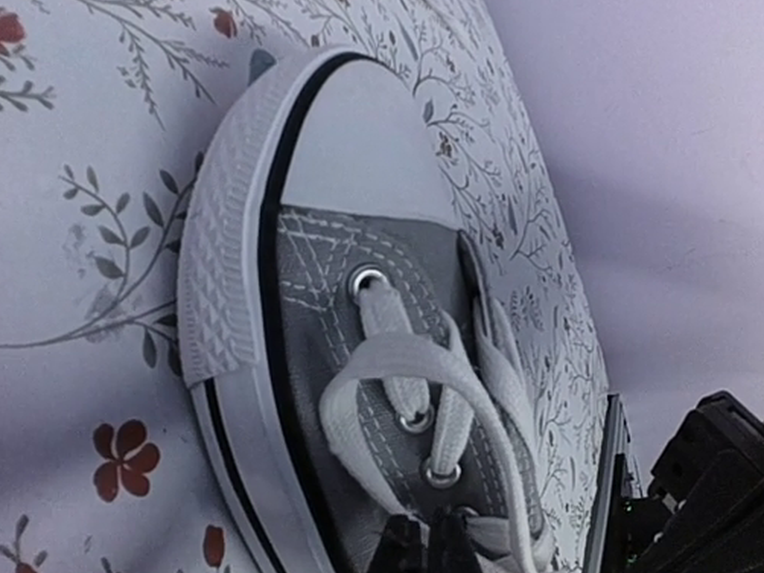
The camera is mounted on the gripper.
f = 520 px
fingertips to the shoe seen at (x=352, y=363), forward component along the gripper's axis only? 0.8 in.
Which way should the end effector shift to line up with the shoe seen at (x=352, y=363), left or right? Left.
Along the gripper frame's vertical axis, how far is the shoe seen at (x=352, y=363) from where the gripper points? Up 1.1 in.
